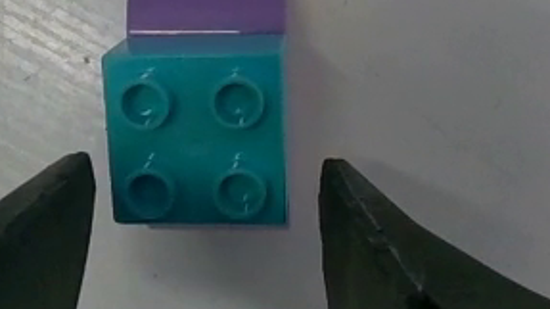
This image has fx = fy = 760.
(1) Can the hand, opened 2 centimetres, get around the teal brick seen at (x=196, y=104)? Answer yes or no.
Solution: No
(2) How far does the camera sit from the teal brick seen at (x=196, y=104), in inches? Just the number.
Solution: 5.3
